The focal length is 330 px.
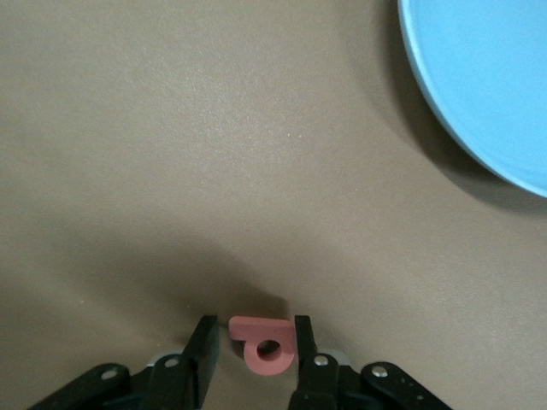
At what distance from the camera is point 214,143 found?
155mm

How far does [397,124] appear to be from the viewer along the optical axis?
0.165 m

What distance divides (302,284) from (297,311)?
1.3 cm

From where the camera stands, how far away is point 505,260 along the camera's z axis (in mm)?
175

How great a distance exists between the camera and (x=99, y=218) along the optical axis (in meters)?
0.151

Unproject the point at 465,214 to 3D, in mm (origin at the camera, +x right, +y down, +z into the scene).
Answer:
(98, 3, 171)

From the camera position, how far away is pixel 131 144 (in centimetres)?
15.1

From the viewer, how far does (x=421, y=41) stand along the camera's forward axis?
0.154 m

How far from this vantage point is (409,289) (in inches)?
6.69

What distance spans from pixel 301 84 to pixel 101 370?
0.141 m

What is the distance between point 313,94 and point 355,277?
9.2 cm

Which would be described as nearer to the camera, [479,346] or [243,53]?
[243,53]

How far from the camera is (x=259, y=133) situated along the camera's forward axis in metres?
0.157

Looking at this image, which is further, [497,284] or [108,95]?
[497,284]

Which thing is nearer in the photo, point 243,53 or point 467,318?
point 243,53

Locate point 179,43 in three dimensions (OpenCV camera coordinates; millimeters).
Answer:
(-44, -76, 151)

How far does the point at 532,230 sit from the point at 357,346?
4.43 inches
